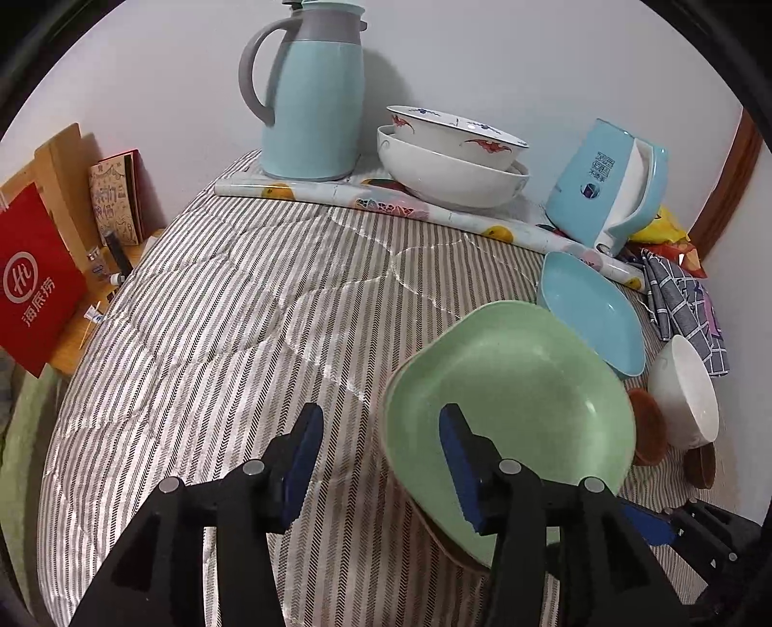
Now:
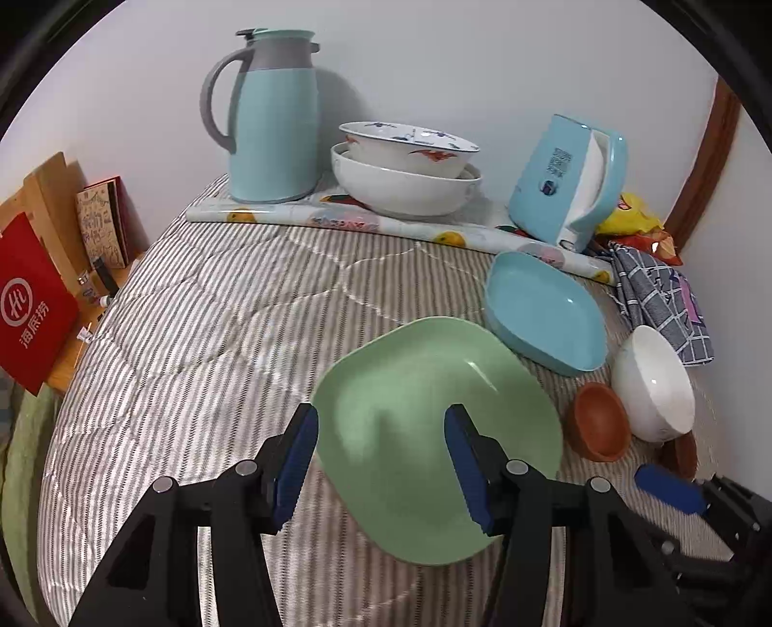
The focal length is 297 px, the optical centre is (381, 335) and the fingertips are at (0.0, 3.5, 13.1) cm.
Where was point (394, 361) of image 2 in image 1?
[466, 351]
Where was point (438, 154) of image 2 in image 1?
[493, 145]
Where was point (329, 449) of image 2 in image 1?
[394, 442]
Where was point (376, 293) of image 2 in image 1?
[430, 283]
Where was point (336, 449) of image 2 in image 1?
[401, 443]
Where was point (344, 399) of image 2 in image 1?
[412, 392]
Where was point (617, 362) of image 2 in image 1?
[654, 369]
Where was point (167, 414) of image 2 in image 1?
[196, 409]
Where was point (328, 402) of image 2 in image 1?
[394, 396]
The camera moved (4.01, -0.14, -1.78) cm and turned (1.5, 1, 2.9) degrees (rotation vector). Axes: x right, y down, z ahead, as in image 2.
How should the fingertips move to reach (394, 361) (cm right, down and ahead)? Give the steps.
Match in image 1: (466, 351)
Lens distortion: small
Corrected for the turn = (466, 351) rotated by (-1.5, -1, -2.9) degrees = (461, 355)
Parallax in x = 461 - 394 = 67 px
Pixels from centre = 461 - 381 = 80 px
Depth = (focal length × move right - pixels from centre × move ahead) / parallax = (297 × 4.01 - 80 × (-1.78)) / 67 = (1190.97 - (-142.4)) / 67 = 1333.37 / 67 = 19.9 cm
Right of the camera = (x - centre x) × depth / focal length = (394 - 381) × 19.9 / 297 = 0.9 cm
Down from the camera = (y - centre y) × depth / focal length = (361 - 335) × 19.9 / 297 = 1.7 cm
From the fingertips = (right, down, depth) - fingertips = (0.9, 1.7, 19.9) - (0.0, 3.5, 13.1) = (0.9, -1.8, 6.8) cm
Between the fingers? no
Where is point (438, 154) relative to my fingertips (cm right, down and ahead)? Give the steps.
Match in image 1: (493, 145)
Lens distortion: too large to triangulate
Depth by eye ≈ 26.6 cm
Right of the camera ≈ 6.0 cm
Down from the camera ≈ -19.0 cm
From the fingertips = (right, down, depth) - fingertips = (6.0, -19.0, 26.6) - (0.0, 3.5, 13.1) = (6.0, -22.5, 13.5) cm
Between the fingers? no
